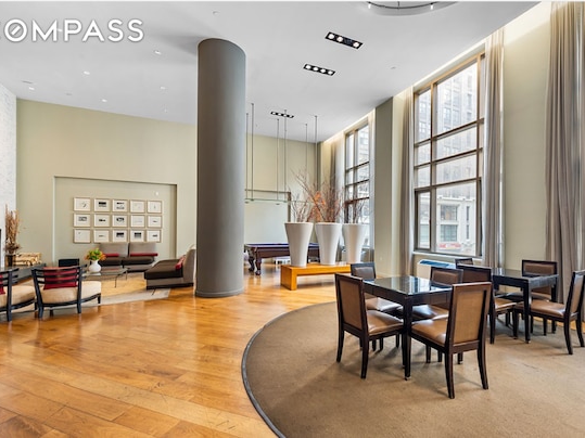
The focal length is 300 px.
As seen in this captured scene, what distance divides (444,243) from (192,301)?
5.37m

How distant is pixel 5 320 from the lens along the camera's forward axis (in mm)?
4224

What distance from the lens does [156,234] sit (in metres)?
9.66

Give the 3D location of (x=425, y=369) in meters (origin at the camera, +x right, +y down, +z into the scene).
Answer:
(1.21, 1.35, 2.65)

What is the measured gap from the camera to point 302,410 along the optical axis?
2071 millimetres

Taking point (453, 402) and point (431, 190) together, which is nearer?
point (453, 402)

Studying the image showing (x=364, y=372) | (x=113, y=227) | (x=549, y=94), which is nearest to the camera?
(x=364, y=372)

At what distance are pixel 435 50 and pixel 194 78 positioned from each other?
509 centimetres

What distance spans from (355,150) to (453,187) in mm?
4403

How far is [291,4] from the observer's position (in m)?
4.44

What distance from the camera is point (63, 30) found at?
5.32 m

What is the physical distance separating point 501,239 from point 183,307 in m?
5.42

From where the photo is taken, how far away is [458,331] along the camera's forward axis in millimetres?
2242

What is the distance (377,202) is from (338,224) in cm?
222

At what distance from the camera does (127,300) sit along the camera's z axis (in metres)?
5.25

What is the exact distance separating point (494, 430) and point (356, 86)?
687 centimetres

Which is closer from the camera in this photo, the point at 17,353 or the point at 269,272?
the point at 17,353

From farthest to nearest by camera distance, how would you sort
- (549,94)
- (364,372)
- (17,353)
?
(549,94)
(17,353)
(364,372)

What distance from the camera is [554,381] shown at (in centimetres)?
237

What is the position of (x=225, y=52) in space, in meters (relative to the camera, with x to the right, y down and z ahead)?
(-1.19, -2.99, 5.47)

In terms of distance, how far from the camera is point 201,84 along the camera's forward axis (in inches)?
218

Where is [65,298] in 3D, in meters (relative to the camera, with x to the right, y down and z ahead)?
(-3.19, 1.13, 4.43)

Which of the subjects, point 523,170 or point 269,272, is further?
point 269,272
